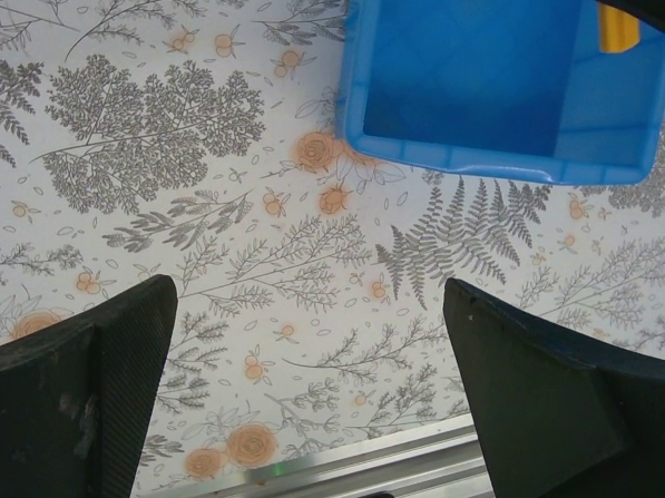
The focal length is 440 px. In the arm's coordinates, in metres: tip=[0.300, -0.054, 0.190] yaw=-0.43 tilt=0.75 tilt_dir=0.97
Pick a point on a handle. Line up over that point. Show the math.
Handle: at (618, 28)
Where the gripper would land: (271, 225)
Gap right in the image ≈ 0.179 m
Gap up in the image ≈ 0.116 m
Image right, in the arm's axes = (cos(yaw), sin(yaw)) = (cos(-0.43), sin(-0.43)) = (0.909, -0.417)
Image up, in the arm's axes = (-sin(yaw), cos(yaw)) = (0.417, 0.909)
Move = gap right · image right + gap up · image up = 0.179 · (0.909, -0.417) + 0.116 · (0.417, 0.909) = (0.211, 0.031) m
Goal = tip + move = (0.300, -0.054) + (0.211, 0.031) = (0.511, -0.023) m
Length of the move = √(0.211² + 0.031²) = 0.213 m
Lined up before the move (within 0.02 m)? 0.213 ≥ 0.02, so no
